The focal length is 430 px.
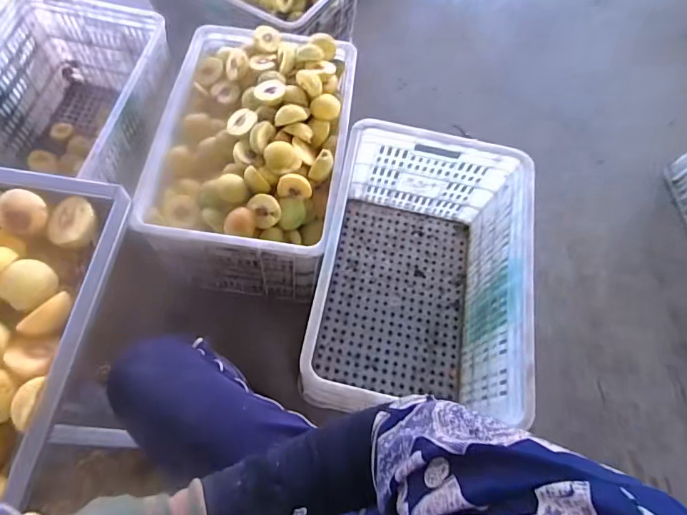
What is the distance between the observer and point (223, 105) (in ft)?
2.863

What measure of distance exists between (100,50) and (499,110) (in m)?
1.071

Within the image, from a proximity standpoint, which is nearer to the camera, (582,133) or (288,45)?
(288,45)

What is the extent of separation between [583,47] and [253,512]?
5.297ft

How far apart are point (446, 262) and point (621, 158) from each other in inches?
23.19

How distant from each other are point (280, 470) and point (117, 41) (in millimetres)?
1049

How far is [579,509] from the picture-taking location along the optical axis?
0.624 ft

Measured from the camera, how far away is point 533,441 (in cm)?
25.3

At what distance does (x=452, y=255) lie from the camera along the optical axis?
1.047 metres

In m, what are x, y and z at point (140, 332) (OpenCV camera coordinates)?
(-0.445, 0.163, 0.909)

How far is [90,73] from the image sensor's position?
3.573 ft

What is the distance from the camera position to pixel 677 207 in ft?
3.797

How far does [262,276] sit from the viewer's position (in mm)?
888

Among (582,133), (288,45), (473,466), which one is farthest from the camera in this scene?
(582,133)

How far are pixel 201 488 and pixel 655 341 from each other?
1.018 meters

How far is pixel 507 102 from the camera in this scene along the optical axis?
50.14 inches

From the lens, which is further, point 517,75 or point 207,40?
point 517,75

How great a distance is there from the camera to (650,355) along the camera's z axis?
984mm

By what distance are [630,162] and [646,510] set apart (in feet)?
4.164

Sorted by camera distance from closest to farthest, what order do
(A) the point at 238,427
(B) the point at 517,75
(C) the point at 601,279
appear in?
(A) the point at 238,427 < (C) the point at 601,279 < (B) the point at 517,75

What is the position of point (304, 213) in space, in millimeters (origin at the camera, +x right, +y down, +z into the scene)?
(-75, -81, 794)

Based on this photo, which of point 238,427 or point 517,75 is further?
point 517,75

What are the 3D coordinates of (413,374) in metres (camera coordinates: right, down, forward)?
(0.143, 0.246, 0.924)
